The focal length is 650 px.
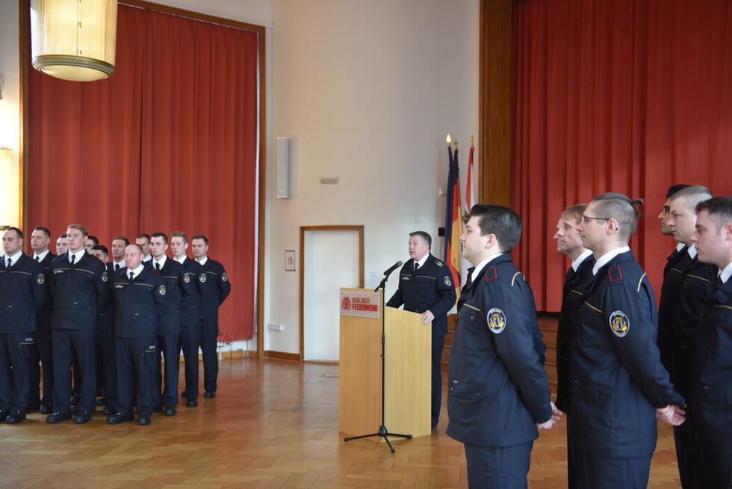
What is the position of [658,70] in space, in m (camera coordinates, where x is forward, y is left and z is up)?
(7.25, -3.25, 1.93)

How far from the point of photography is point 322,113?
30.8ft

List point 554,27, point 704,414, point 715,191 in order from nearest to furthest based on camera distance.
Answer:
point 704,414 → point 715,191 → point 554,27

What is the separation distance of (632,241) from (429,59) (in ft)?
12.3

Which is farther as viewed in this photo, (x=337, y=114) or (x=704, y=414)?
(x=337, y=114)

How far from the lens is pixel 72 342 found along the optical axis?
18.5ft

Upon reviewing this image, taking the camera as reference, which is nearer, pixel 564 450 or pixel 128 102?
pixel 564 450

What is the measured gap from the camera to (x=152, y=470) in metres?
4.28

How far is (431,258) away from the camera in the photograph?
542cm

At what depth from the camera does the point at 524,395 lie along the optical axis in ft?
8.13

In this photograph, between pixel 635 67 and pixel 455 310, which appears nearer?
pixel 635 67

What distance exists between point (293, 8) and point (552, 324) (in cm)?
587

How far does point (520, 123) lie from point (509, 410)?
6.93 meters

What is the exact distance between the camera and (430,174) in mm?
9164

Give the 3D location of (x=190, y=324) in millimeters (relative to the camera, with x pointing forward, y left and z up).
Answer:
(6617, 1778, -815)

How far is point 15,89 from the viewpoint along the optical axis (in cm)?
811

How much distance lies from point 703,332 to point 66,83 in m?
8.25

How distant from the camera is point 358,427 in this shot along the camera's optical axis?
508 centimetres

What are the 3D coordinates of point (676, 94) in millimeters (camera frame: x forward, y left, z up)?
(7047, -3356, 1619)

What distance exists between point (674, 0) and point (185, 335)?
6361 millimetres

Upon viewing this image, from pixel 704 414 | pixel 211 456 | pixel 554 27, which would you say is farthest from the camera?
pixel 554 27

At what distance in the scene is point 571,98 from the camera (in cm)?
818

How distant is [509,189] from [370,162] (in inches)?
76.4
